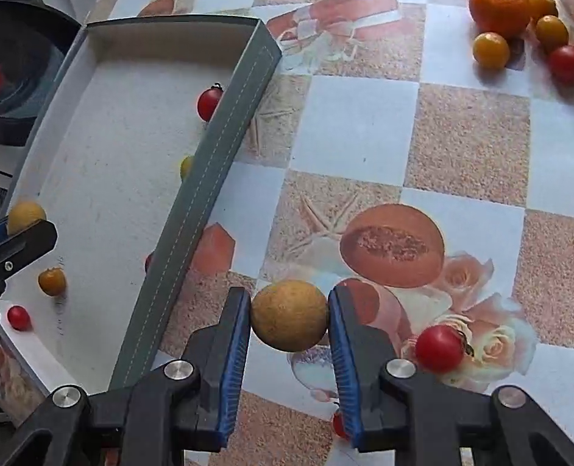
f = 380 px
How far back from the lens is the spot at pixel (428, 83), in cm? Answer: 18.9 cm.
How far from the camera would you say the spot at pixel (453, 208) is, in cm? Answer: 17.4 cm.
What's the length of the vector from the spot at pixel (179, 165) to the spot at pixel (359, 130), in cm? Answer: 11.9 cm.
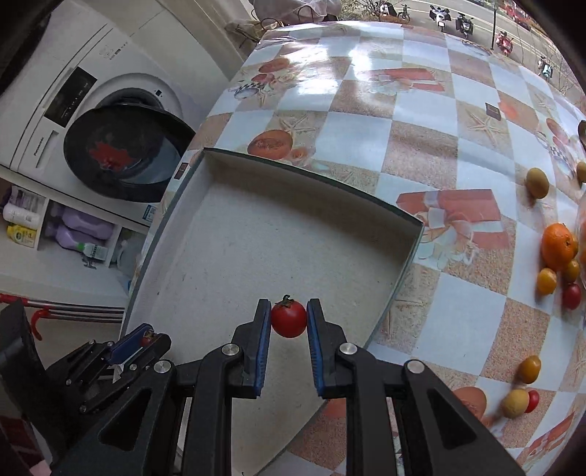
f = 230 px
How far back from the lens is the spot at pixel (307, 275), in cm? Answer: 16.8 cm.
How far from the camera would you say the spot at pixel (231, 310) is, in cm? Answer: 18.6 cm.
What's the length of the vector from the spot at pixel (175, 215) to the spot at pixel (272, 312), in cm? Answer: 15.6 cm.
